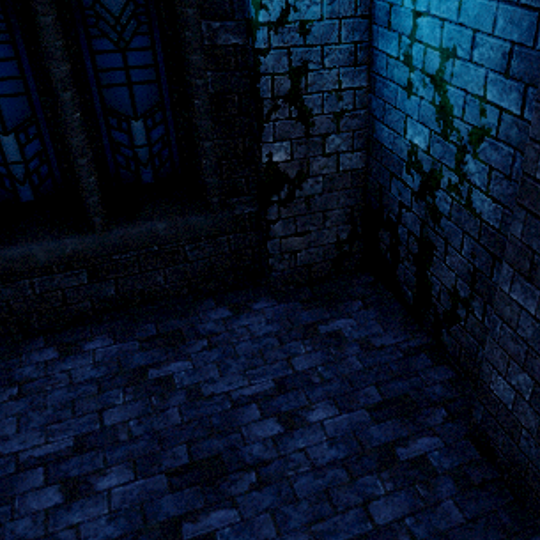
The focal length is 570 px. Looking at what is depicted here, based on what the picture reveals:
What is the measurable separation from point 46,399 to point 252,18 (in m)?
3.32

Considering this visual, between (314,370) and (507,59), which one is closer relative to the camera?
(507,59)

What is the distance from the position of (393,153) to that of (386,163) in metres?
0.18

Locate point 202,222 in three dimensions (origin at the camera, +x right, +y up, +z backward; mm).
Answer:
(-566, 428, -5196)

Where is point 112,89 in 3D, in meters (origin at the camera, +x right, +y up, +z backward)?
(-1.26, 1.49, -4.88)

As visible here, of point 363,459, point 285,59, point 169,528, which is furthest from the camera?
point 285,59

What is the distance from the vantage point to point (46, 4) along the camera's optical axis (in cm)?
404

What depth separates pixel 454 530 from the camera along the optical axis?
3.40 meters

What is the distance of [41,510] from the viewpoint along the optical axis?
3.81 m

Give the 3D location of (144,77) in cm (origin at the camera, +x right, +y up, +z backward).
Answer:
(-101, 161, -490)

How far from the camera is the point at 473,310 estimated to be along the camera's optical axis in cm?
413

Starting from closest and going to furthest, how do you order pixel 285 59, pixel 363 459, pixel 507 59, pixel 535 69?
pixel 535 69
pixel 507 59
pixel 363 459
pixel 285 59

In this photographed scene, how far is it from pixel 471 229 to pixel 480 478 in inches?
68.0

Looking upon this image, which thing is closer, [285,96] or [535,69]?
[535,69]

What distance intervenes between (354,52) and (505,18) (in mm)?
1634

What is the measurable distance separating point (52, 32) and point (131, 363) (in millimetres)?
2567

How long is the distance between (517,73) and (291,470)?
2.92 metres

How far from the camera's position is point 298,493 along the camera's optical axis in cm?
373

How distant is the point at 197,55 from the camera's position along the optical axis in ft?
14.6

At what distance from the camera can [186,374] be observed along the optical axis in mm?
4760

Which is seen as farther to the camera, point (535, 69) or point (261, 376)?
point (261, 376)

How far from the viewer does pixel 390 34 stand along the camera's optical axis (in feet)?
14.7

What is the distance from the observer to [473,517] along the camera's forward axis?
11.3 ft
